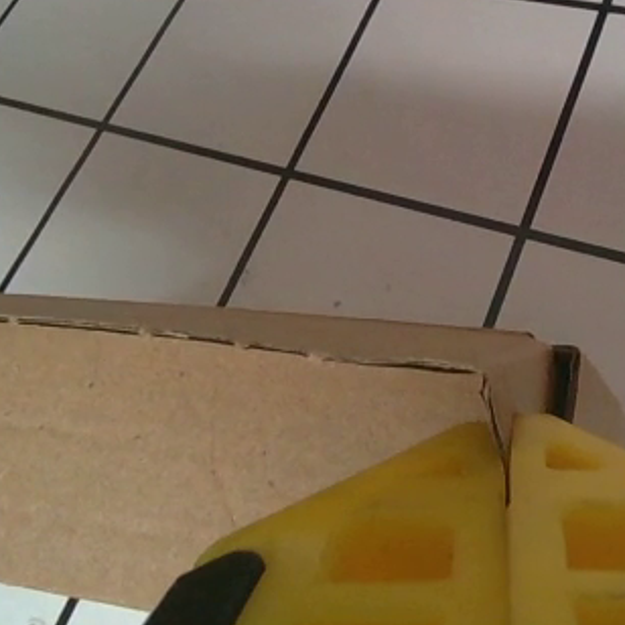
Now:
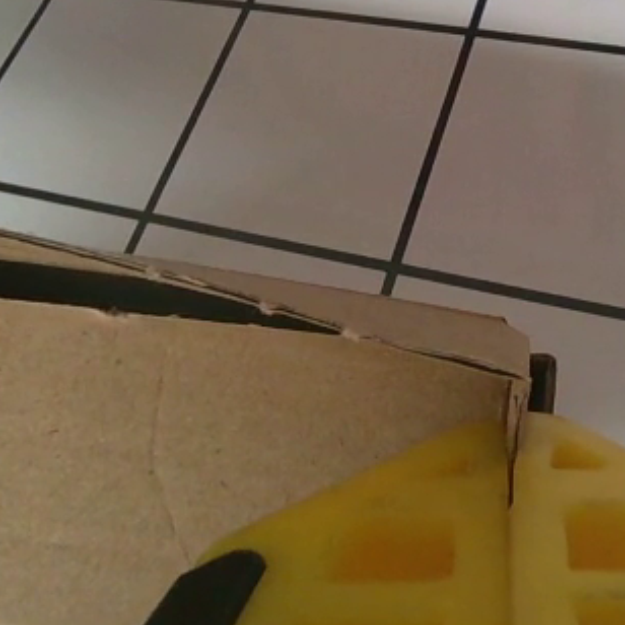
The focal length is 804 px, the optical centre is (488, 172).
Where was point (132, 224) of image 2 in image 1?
[275, 180]
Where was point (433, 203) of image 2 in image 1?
[562, 173]
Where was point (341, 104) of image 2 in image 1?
[475, 74]
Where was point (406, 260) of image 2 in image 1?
[535, 226]
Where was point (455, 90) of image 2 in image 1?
[586, 64]
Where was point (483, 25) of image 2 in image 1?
[615, 3]
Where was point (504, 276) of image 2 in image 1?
out of view
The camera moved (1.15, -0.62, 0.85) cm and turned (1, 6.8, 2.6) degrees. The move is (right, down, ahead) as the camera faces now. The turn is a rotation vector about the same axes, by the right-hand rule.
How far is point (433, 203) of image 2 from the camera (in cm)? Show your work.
Same point in image 1: (562, 173)
Lens distortion: small
Corrected for the turn = (562, 173) rotated by (-1, -6.8, -2.6) degrees = (467, 186)
Disparity in x = 467 - 433 = 34 px
Pixels from centre = 467 - 488 = -21 px
Depth = (focal length * move right - pixels from centre * move ahead) / disparity = (804 * 1.15 - (-21) * 0.85) / 34 = (924.6 - (-17.85)) / 34 = 942.45 / 34 = 27.7 cm
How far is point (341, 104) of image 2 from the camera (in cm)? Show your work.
Same point in image 1: (475, 74)
Lens distortion: small
Corrected for the turn = (475, 74) rotated by (-1, -6.8, -2.6) degrees = (375, 90)
Disparity in x = 375 - 341 = 34 px
Pixels from centre = 375 - 488 = -113 px
Depth = (focal length * move right - pixels from centre * move ahead) / disparity = (804 * 1.15 - (-113) * 0.85) / 34 = (924.6 - (-96.05)) / 34 = 1020.65 / 34 = 30.0 cm
